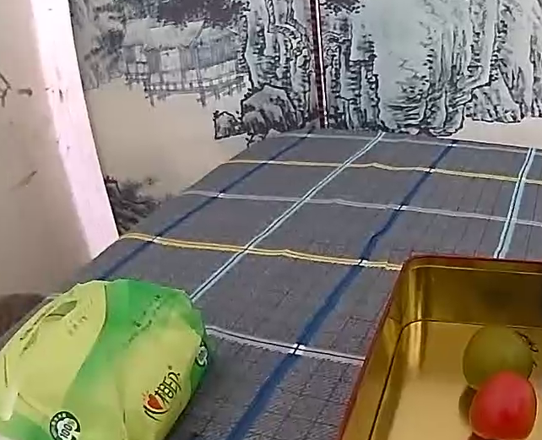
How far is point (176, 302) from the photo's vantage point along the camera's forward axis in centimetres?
29.7

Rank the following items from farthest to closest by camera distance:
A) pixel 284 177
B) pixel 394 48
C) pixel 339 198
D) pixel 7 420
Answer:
1. pixel 394 48
2. pixel 284 177
3. pixel 339 198
4. pixel 7 420

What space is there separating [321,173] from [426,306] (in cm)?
31.4

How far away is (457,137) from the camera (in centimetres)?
76.0

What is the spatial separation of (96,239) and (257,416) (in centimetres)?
96.7

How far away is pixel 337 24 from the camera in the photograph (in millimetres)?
755

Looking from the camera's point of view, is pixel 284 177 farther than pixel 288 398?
Yes

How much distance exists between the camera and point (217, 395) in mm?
289

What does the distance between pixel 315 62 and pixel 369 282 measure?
51.5 centimetres

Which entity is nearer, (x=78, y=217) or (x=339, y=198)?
(x=339, y=198)

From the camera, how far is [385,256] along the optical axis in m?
0.405

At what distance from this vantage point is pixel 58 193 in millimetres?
1057

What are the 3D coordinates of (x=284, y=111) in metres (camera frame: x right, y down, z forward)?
(0.017, -0.178, 0.852)

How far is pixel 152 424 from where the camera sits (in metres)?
0.239

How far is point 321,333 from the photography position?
1.074 ft

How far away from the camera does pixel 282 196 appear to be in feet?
1.815

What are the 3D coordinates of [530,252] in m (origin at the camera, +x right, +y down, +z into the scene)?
(0.206, 0.023, 0.379)

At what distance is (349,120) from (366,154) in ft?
0.621

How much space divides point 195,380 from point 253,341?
0.184ft

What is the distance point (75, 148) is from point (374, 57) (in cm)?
64.9

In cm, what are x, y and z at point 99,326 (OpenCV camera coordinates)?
(-9.2, 5.2, 26.0)

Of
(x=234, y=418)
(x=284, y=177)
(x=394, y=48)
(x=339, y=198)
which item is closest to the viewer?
(x=234, y=418)

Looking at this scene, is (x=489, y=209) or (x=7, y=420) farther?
(x=489, y=209)
